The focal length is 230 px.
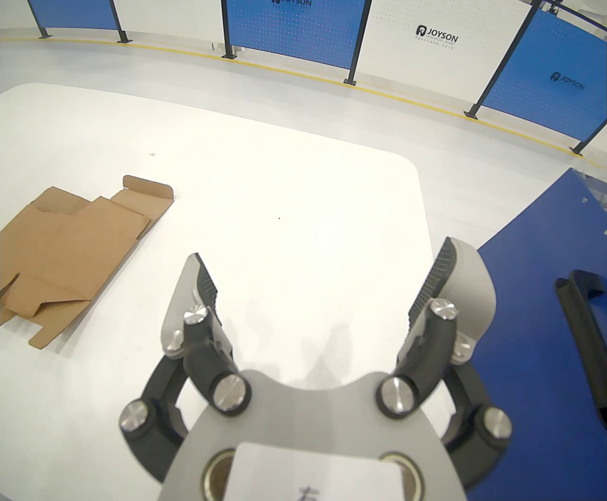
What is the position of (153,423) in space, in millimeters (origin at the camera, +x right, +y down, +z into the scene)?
(-47, 53, 61)

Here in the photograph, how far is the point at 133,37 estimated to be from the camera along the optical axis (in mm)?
2750

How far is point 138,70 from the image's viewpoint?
7.406ft

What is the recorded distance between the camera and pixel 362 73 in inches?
101.35

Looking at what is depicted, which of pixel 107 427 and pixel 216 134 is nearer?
pixel 107 427

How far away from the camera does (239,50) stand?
2689 mm

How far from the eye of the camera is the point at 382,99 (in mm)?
2525

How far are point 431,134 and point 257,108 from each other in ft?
5.36

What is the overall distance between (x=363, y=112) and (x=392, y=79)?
2.457 ft

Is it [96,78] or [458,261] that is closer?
[458,261]

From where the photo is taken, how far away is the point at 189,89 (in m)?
2.09

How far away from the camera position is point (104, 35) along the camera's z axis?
2735mm

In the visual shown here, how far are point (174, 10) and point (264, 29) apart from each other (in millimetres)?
1161

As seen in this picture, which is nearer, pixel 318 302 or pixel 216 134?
pixel 318 302

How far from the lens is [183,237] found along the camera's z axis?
28.8 centimetres

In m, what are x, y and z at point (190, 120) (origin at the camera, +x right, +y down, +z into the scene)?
(-0.251, -0.246, 0.453)

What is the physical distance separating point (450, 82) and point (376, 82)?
778 millimetres
